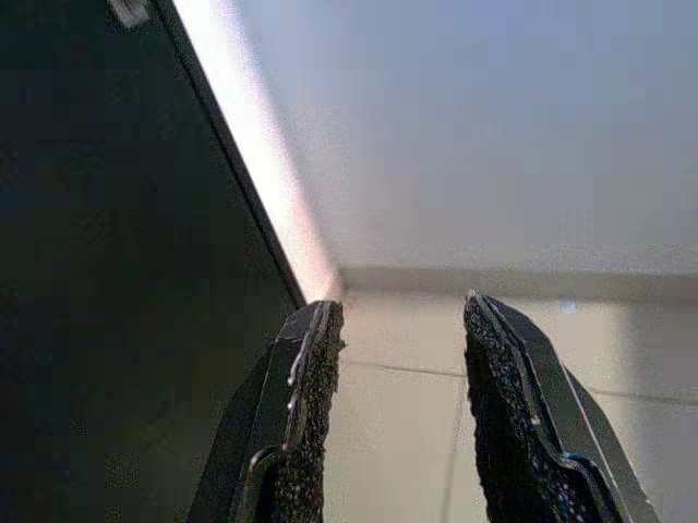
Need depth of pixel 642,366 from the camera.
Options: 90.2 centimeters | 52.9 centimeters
90.2 centimeters

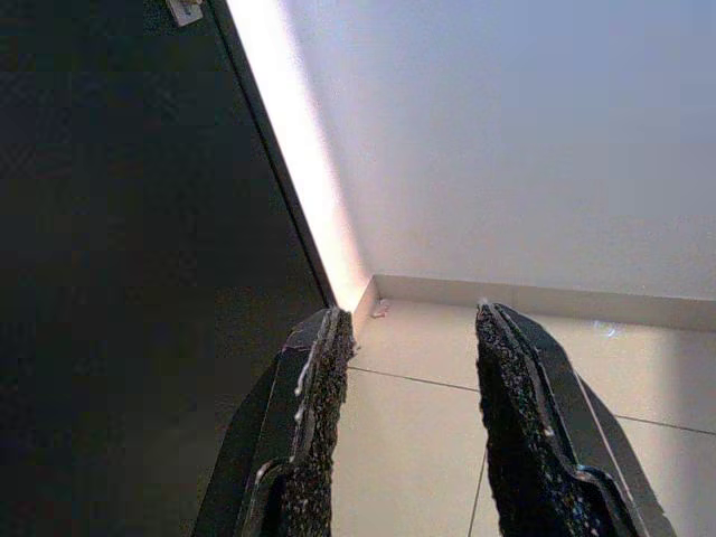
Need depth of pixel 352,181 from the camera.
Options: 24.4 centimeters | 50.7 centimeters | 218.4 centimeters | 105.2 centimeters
105.2 centimeters

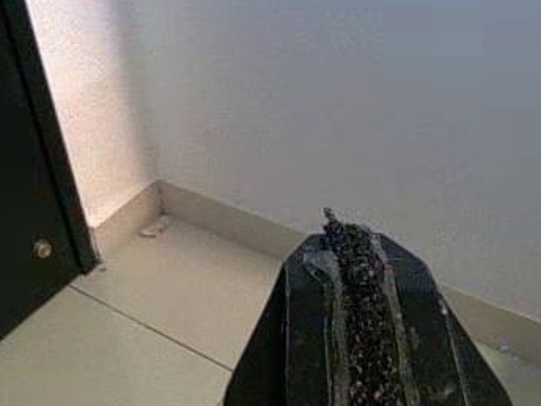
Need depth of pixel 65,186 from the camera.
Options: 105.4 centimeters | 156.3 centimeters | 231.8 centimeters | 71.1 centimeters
105.4 centimeters

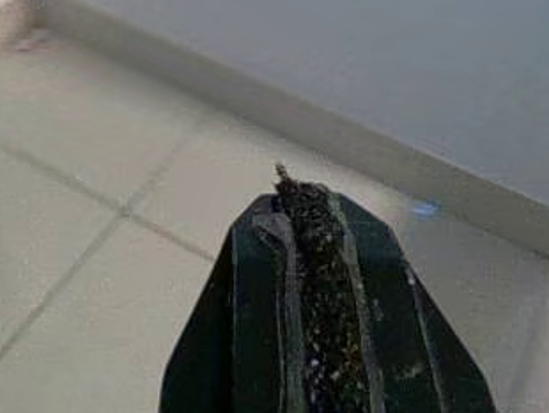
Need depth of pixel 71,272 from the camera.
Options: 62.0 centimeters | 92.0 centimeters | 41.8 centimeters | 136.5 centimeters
92.0 centimeters

